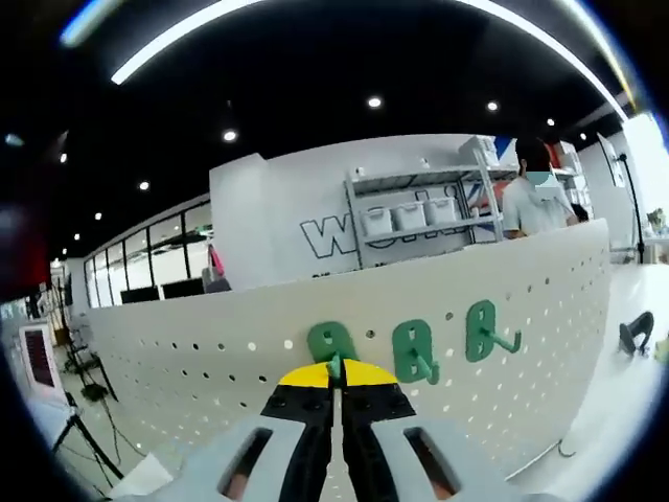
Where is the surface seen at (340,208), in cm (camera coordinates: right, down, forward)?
(2.6, -58.9, 254.4)

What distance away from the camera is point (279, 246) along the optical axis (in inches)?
99.31

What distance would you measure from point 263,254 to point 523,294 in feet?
8.15

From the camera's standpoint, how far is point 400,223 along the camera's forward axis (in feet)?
6.57

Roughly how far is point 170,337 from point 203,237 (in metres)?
3.67

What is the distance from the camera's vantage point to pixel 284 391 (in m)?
0.08

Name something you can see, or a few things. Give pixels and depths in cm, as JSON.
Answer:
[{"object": "pegboard", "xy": [524, 303], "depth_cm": 12.1}, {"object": "green hook", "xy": [332, 346], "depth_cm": 12.6}]

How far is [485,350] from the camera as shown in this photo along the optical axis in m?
0.12

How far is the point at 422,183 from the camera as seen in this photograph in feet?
7.74

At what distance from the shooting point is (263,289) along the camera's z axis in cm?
12.8

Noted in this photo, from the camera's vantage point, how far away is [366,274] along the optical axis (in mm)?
125

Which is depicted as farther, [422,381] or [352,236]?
[352,236]

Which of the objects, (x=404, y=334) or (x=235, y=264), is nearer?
(x=404, y=334)

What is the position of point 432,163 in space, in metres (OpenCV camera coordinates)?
(1.228, -1.243, 2.508)

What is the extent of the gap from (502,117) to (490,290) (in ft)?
12.80

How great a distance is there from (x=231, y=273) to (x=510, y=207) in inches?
107.67

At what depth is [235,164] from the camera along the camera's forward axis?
7.863ft

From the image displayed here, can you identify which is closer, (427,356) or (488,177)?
(427,356)
